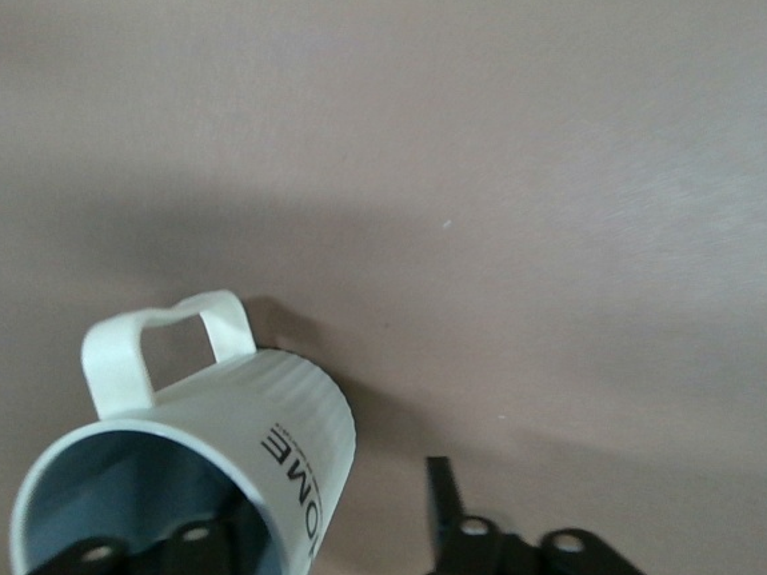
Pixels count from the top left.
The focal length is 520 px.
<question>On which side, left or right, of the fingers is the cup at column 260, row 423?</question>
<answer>left</answer>
